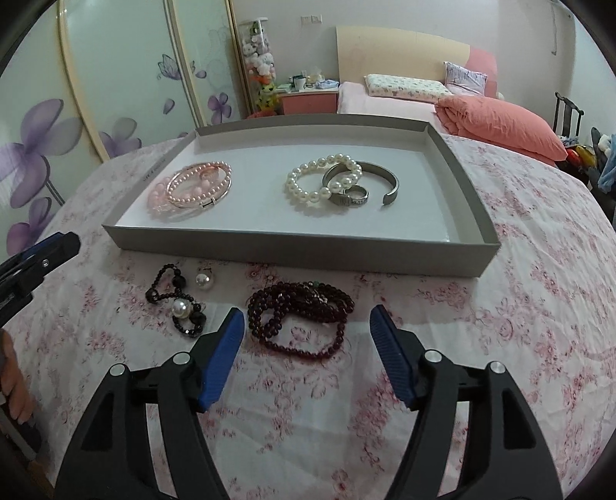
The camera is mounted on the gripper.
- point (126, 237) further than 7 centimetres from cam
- Yes
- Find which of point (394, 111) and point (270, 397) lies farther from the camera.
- Point (394, 111)
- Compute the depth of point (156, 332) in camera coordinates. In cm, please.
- 13.1 centimetres
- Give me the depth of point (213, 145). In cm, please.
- 29.6 centimetres
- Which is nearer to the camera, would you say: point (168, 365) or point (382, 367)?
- Point (168, 365)
